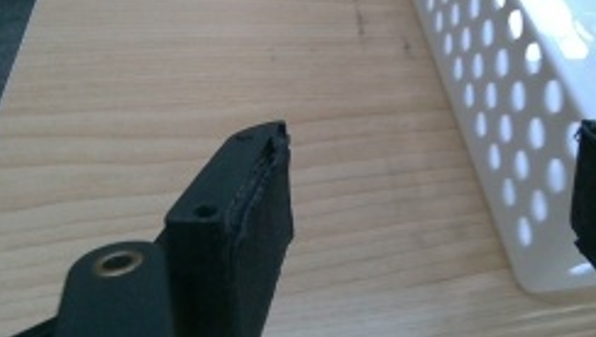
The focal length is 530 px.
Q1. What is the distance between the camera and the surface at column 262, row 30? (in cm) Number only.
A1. 25.3

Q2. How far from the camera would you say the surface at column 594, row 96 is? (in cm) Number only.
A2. 22.9

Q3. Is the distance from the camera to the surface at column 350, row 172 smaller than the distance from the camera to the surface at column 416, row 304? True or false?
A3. False

